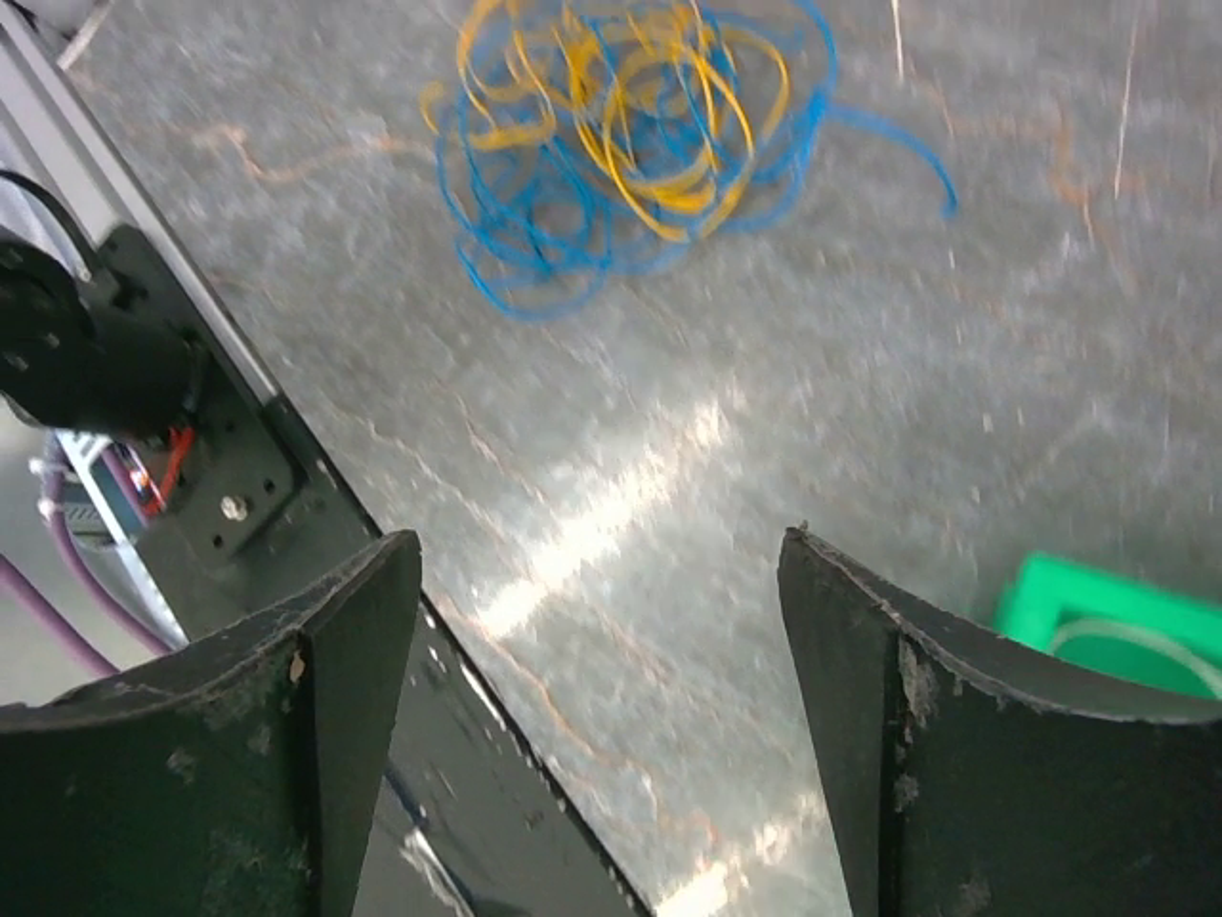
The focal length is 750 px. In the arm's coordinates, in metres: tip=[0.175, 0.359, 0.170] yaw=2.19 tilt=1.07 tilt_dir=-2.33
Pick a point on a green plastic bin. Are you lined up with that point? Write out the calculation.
Green plastic bin: pixel (1114, 625)
Spot straight below the gripper: (726, 562)
Offset right in the image ≈ 0.109 m
Offset up in the image ≈ -0.019 m
Image right, in the arm's axes = (cos(yaw), sin(yaw)) = (cos(2.19), sin(2.19)) = (-0.580, 0.814)
Image up, in the arm's axes = (-sin(yaw), cos(yaw)) = (-0.814, -0.580)
Move = offset right * image right + offset up * image up = 0.109 * (-0.580, 0.814) + (-0.019) * (-0.814, -0.580) = (-0.048, 0.100) m
Target = tip + move = (0.175, 0.359) + (-0.048, 0.100) = (0.127, 0.459) m
Length of the move = sqrt((-0.048)^2 + 0.100^2) = 0.111 m
Lined up (within 0.02 m)? 0.111 >= 0.02, so no
